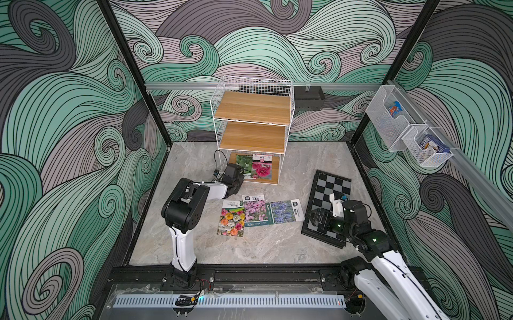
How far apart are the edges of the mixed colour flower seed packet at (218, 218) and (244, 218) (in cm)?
11.8
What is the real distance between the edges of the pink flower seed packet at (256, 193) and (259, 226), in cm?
15.9
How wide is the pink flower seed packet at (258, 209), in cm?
13.5
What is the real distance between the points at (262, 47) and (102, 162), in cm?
79.5
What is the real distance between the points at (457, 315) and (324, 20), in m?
1.15
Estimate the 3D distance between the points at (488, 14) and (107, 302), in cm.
153.7
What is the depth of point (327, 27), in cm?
80.3
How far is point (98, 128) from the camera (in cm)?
71.6
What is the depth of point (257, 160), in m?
1.11
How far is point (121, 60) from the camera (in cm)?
84.2
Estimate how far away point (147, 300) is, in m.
0.71
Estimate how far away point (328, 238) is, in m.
0.82
